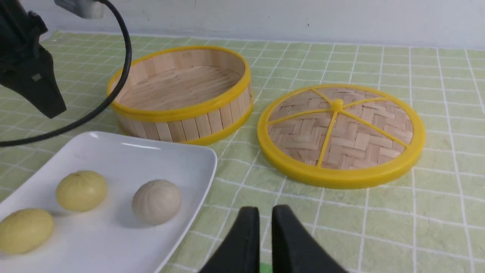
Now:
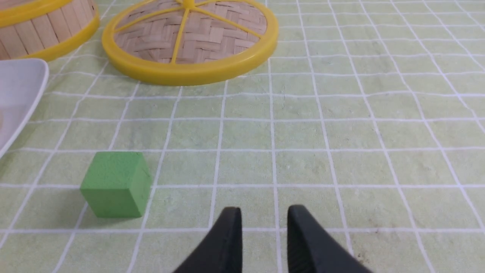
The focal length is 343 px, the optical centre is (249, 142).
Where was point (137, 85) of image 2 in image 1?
[284, 181]
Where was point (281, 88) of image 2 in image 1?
[426, 209]
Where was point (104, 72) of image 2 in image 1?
[257, 162]
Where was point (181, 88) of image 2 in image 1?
[323, 190]
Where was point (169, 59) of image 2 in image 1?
[315, 161]
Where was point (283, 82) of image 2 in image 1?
[428, 201]
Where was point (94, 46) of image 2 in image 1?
[249, 133]
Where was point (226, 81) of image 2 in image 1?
[367, 189]
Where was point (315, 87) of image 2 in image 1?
[463, 214]
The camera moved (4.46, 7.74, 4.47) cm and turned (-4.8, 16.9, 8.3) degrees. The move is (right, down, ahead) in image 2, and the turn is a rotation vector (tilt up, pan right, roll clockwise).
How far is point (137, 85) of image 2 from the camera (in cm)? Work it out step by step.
Same point in image 1: (284, 181)
Lens distortion: small
With the camera's turn undone = (284, 181) rotated by (4.8, -16.9, -8.3) degrees = (186, 154)
Shift in y = 154 - 85 = 69 px
Pixels from centre = 154 - 142 = 12 px
Depth = (focal length · move down - pixels from centre · move ahead) / shift = (343 · 7.74 - 12 · 4.47) / 69 = (2654.82 - 53.64) / 69 = 2601.18 / 69 = 37.7 cm
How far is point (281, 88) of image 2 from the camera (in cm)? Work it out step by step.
Same point in image 1: (426, 209)
Lens distortion: small
With the camera's turn undone = (426, 209) rotated by (4.8, -16.9, -8.3) degrees = (316, 158)
Shift in y = 158 - 88 = 70 px
Pixels from centre = 158 - 142 = 16 px
Depth = (focal length · move down - pixels from centre · move ahead) / shift = (343 · 7.74 - 16 · 4.47) / 70 = (2654.82 - 71.52) / 70 = 2583.3 / 70 = 36.9 cm
